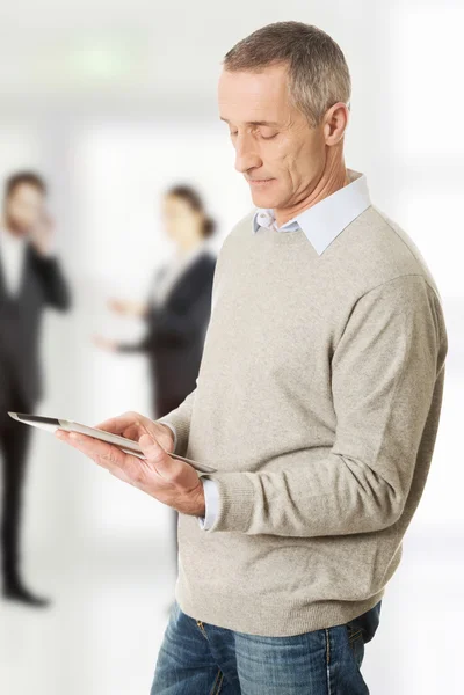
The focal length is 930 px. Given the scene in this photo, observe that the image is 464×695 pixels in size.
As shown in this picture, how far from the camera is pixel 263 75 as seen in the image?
1.18 m

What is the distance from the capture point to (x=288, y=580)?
1213 mm

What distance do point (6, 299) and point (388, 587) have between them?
5.94 feet

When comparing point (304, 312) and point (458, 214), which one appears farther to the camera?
point (458, 214)

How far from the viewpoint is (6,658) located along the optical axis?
307 centimetres

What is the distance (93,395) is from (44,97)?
1.17 meters

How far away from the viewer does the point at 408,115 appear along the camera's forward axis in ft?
11.7

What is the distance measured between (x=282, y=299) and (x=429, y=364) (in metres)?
0.21

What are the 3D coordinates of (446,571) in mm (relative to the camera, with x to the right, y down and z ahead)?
(809, 849, 3504)

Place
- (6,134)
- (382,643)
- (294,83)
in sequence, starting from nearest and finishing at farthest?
(294,83) → (382,643) → (6,134)

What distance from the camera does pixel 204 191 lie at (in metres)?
3.64

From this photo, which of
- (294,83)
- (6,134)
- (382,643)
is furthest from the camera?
(6,134)

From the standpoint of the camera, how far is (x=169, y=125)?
3.61 metres

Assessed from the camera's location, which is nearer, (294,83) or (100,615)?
(294,83)

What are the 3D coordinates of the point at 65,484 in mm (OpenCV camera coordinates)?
(-661, 546, 3682)

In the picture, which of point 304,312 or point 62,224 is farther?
point 62,224

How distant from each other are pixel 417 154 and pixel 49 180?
4.70ft

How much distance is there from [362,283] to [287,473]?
253mm

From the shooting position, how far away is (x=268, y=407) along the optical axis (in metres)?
1.21

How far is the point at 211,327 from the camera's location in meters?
1.35

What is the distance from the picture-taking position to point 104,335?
12.1 feet

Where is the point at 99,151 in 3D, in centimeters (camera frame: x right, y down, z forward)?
(-52, -77, 362)

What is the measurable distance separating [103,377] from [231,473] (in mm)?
2602
